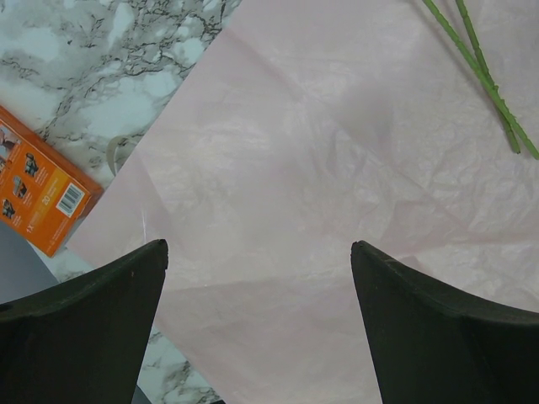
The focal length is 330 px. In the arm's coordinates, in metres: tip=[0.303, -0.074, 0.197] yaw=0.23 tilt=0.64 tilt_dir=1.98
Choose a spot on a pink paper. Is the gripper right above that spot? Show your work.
Pink paper: at (330, 125)
Going straight down, the gripper lands at: (289, 180)
Gap right in the picture ≈ 0.038 m
Gap up in the picture ≈ 0.053 m
Picture right, in the arm's axes = (cos(yaw), sin(yaw)) = (cos(0.23), sin(0.23)) = (0.974, 0.228)
Picture up, in the arm's axes = (-sin(yaw), cos(yaw)) = (-0.228, 0.974)
Move = gap right × picture right + gap up × picture up = 0.038 × (0.974, 0.228) + 0.053 × (-0.228, 0.974) = (0.025, 0.060) m
Target = tip + move = (0.303, -0.074) + (0.025, 0.060) = (0.328, -0.014) m
Length of the move = √(0.025² + 0.060²) = 0.065 m
Lined up (within 0.02 m)? 0.065 ≥ 0.02, so no
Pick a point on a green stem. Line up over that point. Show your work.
Green stem: at (498, 101)
Going straight down, the gripper lands at: (289, 180)
Gap right in the picture ≈ 0.175 m
Gap up in the picture ≈ 0.073 m
Picture right, in the arm's axes = (cos(yaw), sin(yaw)) = (cos(0.23), sin(0.23)) = (0.974, 0.228)
Picture up, in the arm's axes = (-sin(yaw), cos(yaw)) = (-0.228, 0.974)
Move = gap right × picture right + gap up × picture up = 0.175 × (0.974, 0.228) + 0.073 × (-0.228, 0.974) = (0.154, 0.111) m
Target = tip + move = (0.303, -0.074) + (0.154, 0.111) = (0.457, 0.037) m
Length of the move = √(0.154² + 0.111²) = 0.190 m
Lined up before the move (within 0.02 m)? 0.190 ≥ 0.02, so no
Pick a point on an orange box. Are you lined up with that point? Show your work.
Orange box: at (45, 193)
Going straight down, the gripper lands at: (289, 180)
Gap right in the picture ≈ -0.250 m
Gap up in the picture ≈ -0.013 m
Picture right, in the arm's axes = (cos(yaw), sin(yaw)) = (cos(0.23), sin(0.23)) = (0.974, 0.228)
Picture up, in the arm's axes = (-sin(yaw), cos(yaw)) = (-0.228, 0.974)
Move = gap right × picture right + gap up × picture up = -0.250 × (0.974, 0.228) + (-0.013) × (-0.228, 0.974) = (-0.241, -0.070) m
Target = tip + move = (0.303, -0.074) + (-0.241, -0.070) = (0.062, -0.144) m
Length of the move = √((-0.241)² + (-0.070)²) = 0.251 m
Lined up (within 0.02 m)? 0.251 ≥ 0.02, so no
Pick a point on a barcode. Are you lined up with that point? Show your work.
Barcode: at (70, 201)
Going straight down, the gripper lands at: (289, 180)
Gap right in the picture ≈ -0.224 m
Gap up in the picture ≈ -0.022 m
Picture right, in the arm's axes = (cos(yaw), sin(yaw)) = (cos(0.23), sin(0.23)) = (0.974, 0.228)
Picture up, in the arm's axes = (-sin(yaw), cos(yaw)) = (-0.228, 0.974)
Move = gap right × picture right + gap up × picture up = -0.224 × (0.974, 0.228) + (-0.022) × (-0.228, 0.974) = (-0.213, -0.073) m
Target = tip + move = (0.303, -0.074) + (-0.213, -0.073) = (0.090, -0.147) m
Length of the move = √((-0.213)² + (-0.073)²) = 0.225 m
Lined up (within 0.02 m)? 0.225 ≥ 0.02, so no
